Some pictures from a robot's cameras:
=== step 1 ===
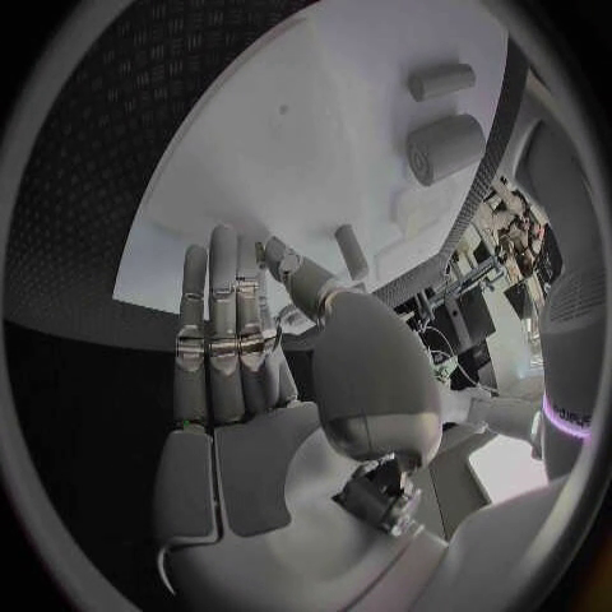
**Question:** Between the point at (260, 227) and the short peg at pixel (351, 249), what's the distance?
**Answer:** The distance is about 0.070m.

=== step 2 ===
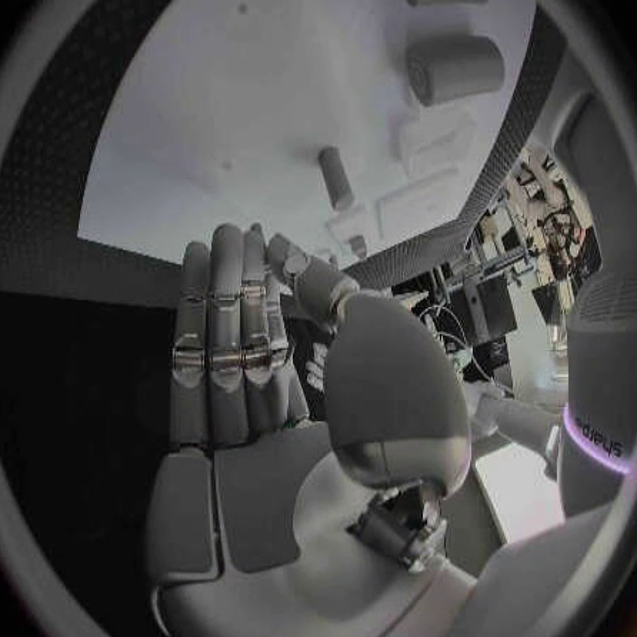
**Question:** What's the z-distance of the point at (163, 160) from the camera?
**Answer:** I'd estimate 0.080m.

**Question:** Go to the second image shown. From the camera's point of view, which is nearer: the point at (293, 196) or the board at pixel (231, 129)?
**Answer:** It looks like the board at pixel (231, 129) is nearer.

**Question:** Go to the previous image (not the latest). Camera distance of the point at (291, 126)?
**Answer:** Estimated at 0.066m.

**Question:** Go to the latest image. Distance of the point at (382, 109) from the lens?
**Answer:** 0.102m from the camera.

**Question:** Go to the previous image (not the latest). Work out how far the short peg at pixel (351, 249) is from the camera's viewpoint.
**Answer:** Depth: 0.129m.

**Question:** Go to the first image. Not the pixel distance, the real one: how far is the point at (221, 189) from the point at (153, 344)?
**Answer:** 0.272m or so.

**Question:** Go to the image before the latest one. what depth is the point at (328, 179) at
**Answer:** The depth is 0.099m.

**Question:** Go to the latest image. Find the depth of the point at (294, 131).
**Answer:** I'd say 0.100m.

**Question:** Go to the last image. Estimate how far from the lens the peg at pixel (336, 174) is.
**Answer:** Looks like 0.114m.

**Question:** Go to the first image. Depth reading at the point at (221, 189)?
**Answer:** Roughly 0.079m.

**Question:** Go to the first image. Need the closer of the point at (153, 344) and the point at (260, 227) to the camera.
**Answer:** The point at (260, 227) is closest.

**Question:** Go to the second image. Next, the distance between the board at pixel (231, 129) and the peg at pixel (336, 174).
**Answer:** Somewhere around 0.071m.

